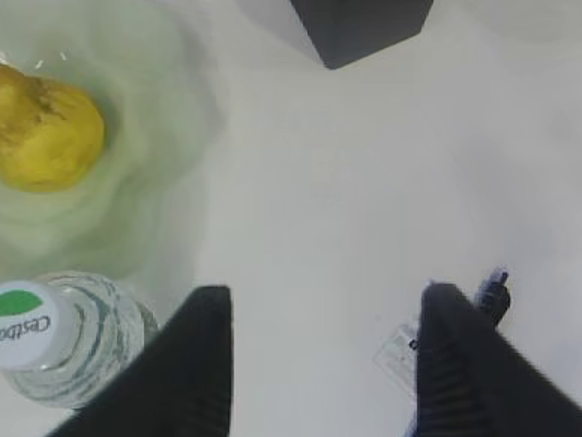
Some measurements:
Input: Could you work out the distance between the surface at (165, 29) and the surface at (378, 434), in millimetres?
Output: Looks like 270 millimetres.
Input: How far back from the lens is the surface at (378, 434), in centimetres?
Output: It's roughly 44.1 centimetres from the lens.
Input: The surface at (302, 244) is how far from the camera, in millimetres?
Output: The surface at (302, 244) sits about 464 millimetres away.
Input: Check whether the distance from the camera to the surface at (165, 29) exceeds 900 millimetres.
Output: no
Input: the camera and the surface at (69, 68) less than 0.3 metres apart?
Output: no
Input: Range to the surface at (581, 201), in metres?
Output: About 0.475 metres.
